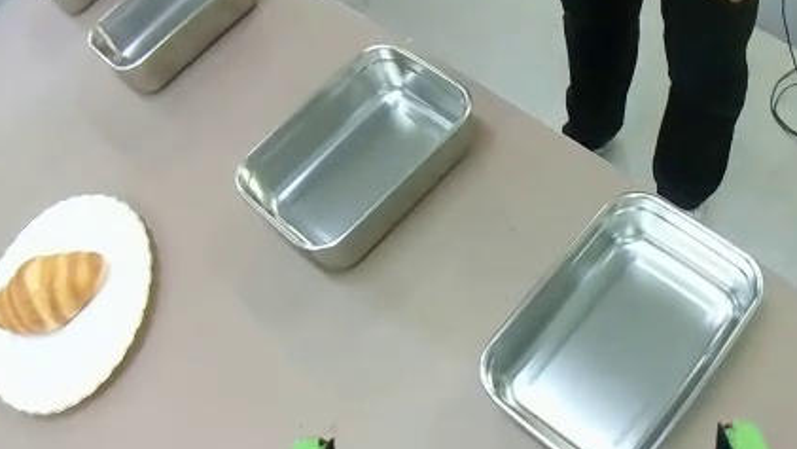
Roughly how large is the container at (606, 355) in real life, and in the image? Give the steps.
Actual size ≈ 18.6 cm
Edges: (539, 436), (709, 231)
Size in the image = sqrt((709 - 539)^2 + (436 - 231)^2) = 266 px
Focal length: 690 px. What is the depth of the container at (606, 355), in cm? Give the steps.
Distance = focal length * actual size / size in the image = 690 * 18.6 / 266 = 48.2 cm
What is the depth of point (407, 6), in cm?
197.0
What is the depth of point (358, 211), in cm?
56.8
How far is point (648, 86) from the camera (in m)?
1.712
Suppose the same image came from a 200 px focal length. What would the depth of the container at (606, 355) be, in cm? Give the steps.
Distance = focal length * actual size / size in the image = 200 * 18.6 / 266 = 14.0 cm
